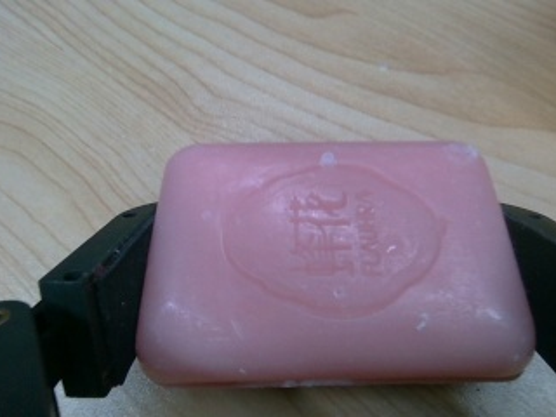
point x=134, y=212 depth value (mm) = 85
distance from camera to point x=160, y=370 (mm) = 66
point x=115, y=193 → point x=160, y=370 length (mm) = 66
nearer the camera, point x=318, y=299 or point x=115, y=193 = point x=318, y=299
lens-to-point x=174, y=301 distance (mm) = 68
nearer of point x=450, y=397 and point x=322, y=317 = point x=322, y=317
